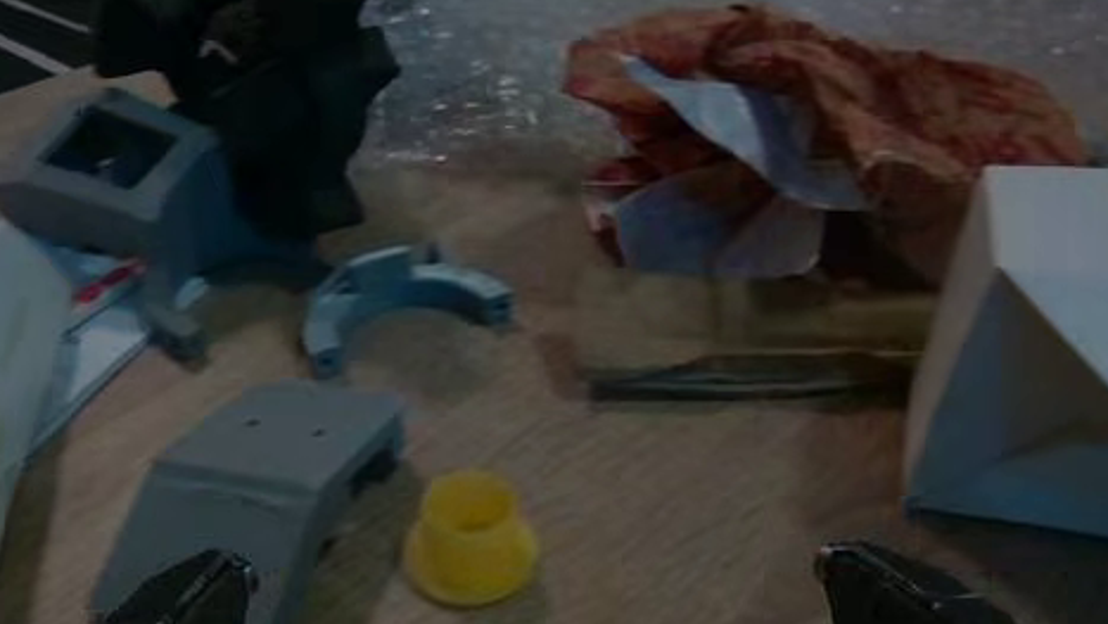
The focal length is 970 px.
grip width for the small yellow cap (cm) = 2.9
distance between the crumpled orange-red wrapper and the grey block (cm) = 17.4
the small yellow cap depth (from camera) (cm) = 20.8
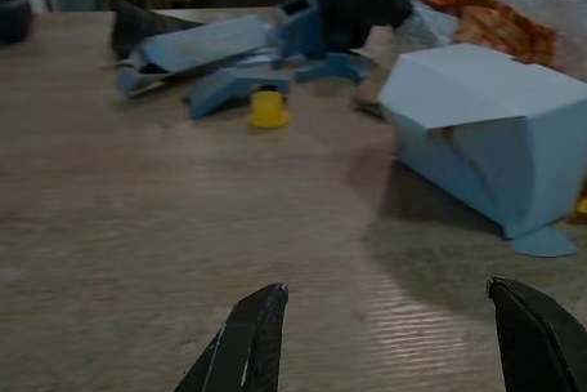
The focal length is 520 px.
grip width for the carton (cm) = 9.8
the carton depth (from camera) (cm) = 21.9
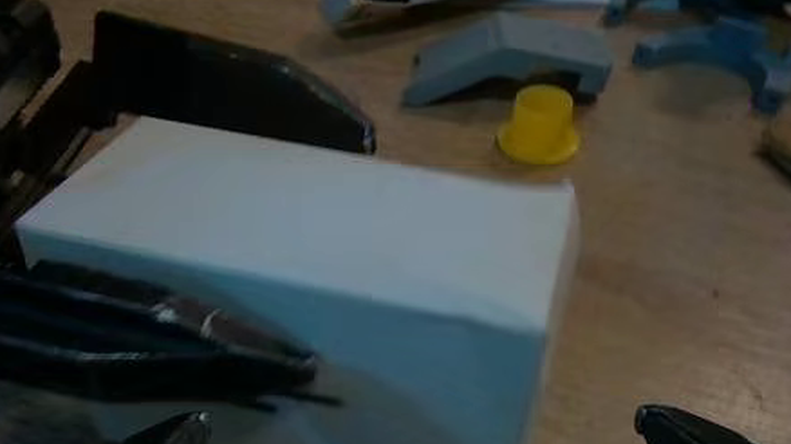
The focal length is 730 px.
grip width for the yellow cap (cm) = 2.6
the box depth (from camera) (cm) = 12.2
